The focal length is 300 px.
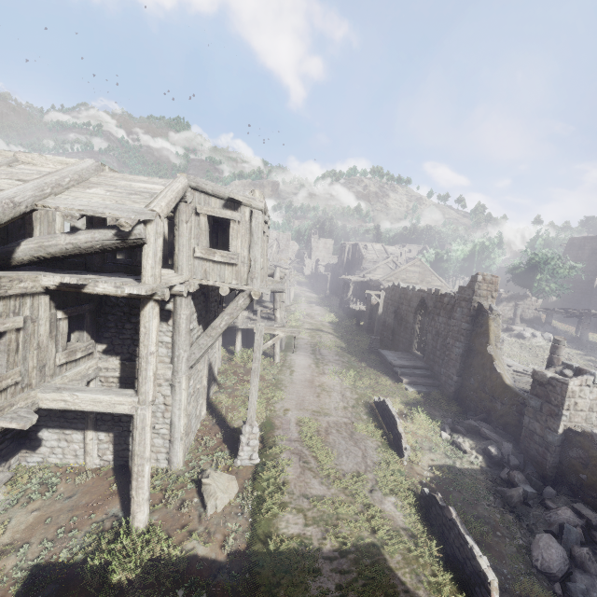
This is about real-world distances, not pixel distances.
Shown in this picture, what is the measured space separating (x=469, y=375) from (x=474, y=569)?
969cm

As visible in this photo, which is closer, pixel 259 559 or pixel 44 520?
pixel 259 559

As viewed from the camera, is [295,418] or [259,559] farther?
[295,418]

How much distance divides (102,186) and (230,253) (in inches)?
143

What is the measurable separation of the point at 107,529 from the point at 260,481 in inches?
162

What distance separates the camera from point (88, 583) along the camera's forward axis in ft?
21.0

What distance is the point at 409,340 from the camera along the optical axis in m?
22.0

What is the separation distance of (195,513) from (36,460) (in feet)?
18.2

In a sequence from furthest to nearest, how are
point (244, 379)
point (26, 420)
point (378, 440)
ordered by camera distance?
point (244, 379)
point (378, 440)
point (26, 420)

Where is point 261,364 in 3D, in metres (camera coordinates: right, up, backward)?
(-2.23, -3.98, -18.08)

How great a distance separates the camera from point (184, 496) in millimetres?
8797

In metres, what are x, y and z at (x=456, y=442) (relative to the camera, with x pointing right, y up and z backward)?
(6.45, -5.88, -12.17)

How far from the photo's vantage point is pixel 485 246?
136 ft

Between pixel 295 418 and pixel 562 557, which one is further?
pixel 295 418

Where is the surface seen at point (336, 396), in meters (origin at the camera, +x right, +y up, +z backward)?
(1.88, -4.89, -14.84)

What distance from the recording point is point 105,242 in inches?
261

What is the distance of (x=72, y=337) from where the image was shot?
8.45 m

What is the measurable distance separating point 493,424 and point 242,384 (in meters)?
11.8

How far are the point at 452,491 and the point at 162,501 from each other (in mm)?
9202

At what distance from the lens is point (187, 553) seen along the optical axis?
7211 mm

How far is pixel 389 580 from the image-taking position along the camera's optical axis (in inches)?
274

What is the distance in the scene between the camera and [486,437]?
40.2 ft

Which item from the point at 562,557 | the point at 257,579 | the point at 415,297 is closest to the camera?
the point at 257,579
